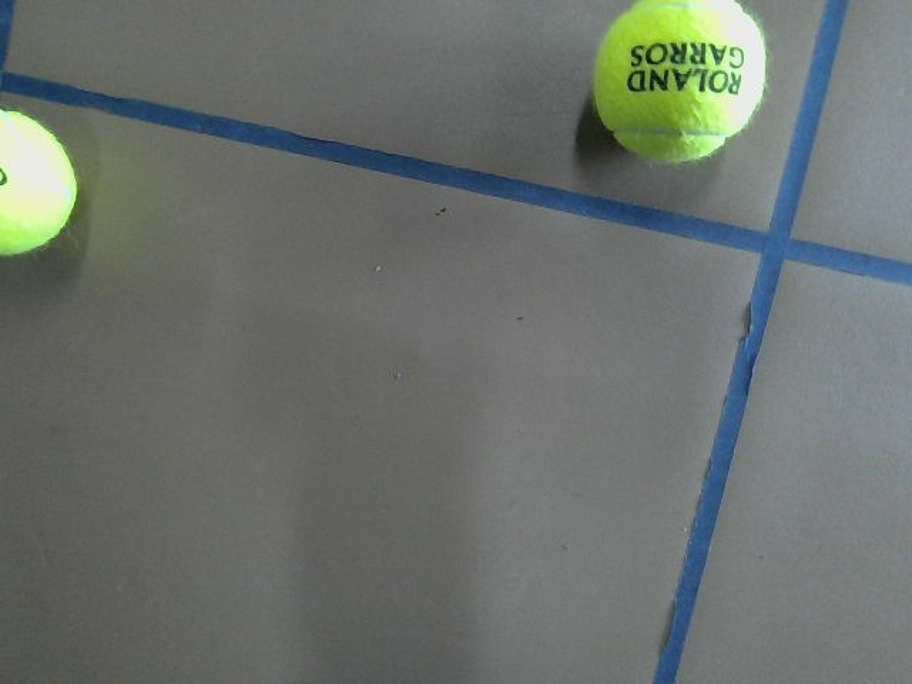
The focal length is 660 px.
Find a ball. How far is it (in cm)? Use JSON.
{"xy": [679, 63], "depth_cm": 25.3}
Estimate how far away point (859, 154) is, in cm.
31.0
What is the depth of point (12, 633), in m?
0.357
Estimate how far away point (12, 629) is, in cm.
35.7
